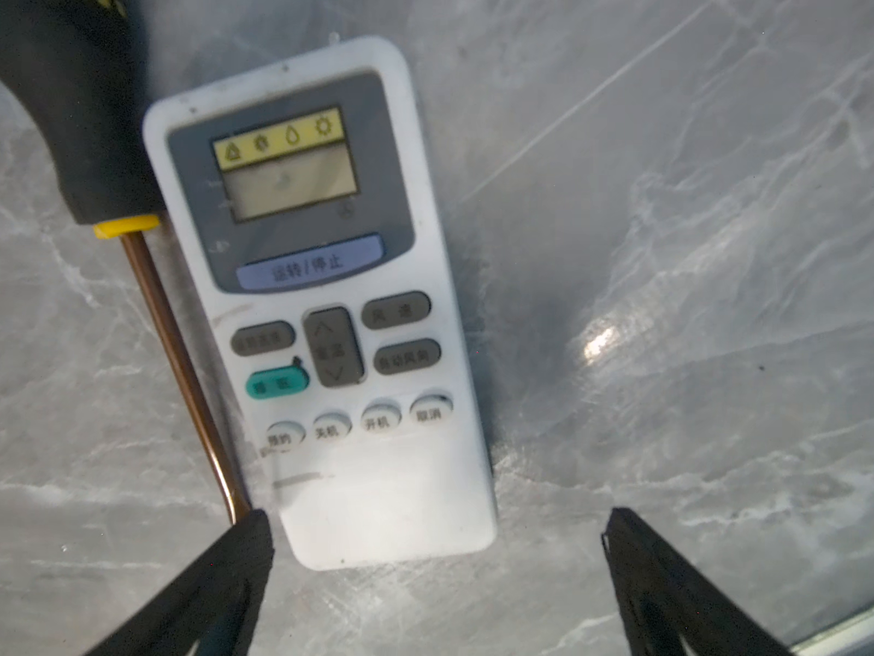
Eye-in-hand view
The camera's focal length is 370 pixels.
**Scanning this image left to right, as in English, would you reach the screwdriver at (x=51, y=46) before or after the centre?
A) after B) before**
B

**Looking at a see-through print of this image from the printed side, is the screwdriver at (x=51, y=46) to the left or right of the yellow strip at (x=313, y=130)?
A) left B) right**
A

